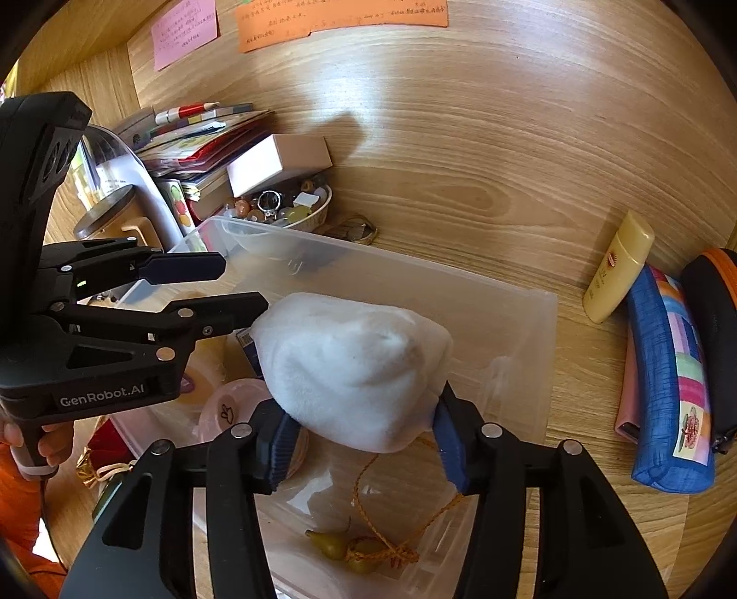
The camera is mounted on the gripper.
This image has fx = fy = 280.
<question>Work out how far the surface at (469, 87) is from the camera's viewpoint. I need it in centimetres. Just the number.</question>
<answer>15.8</answer>
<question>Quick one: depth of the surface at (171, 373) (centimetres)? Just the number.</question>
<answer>7.9</answer>
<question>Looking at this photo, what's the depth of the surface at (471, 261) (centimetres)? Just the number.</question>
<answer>25.6</answer>
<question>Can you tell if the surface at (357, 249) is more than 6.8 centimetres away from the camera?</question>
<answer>yes</answer>
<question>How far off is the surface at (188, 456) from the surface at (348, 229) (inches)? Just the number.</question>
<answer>9.8</answer>
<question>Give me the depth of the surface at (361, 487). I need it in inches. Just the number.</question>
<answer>5.5</answer>
